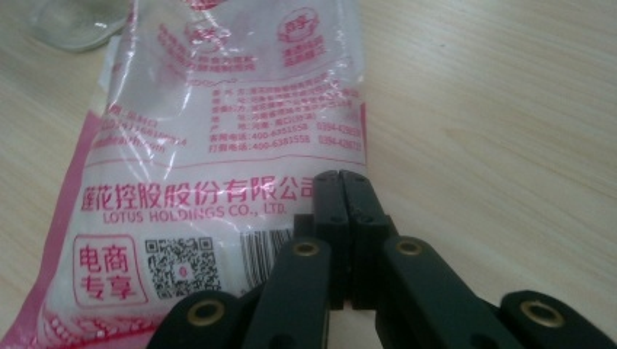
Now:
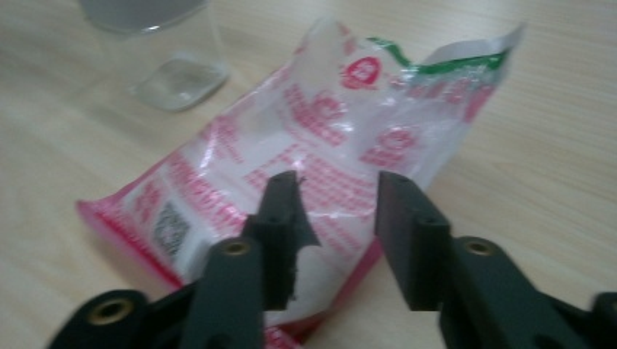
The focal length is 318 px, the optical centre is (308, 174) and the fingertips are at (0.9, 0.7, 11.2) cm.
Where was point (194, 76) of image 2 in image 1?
[99, 6]
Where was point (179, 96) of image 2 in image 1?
[94, 27]
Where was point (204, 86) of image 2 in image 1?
[117, 20]
